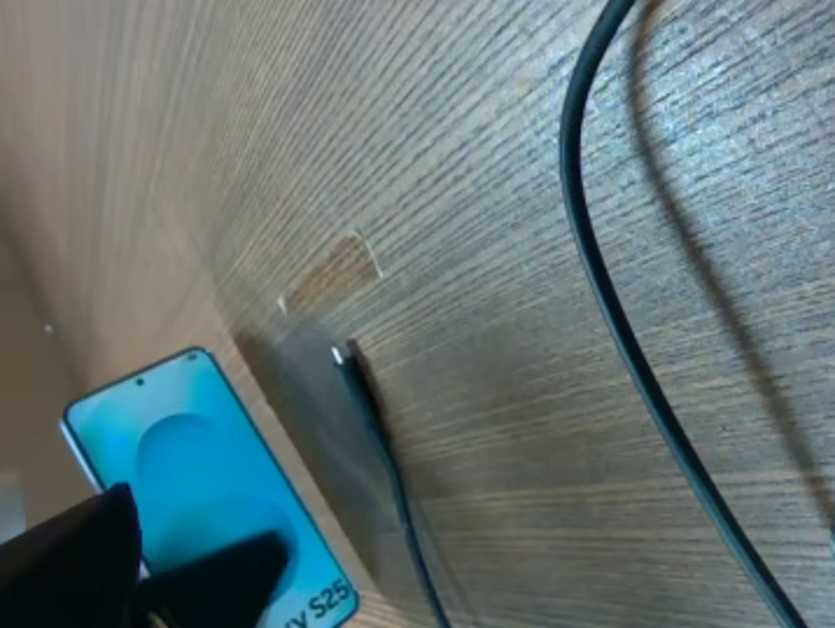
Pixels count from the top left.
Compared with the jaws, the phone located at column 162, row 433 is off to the left.
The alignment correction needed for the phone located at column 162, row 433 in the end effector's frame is 150 millimeters to the left and 134 millimeters down.
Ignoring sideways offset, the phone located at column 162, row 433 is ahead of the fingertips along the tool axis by 193 millimeters.
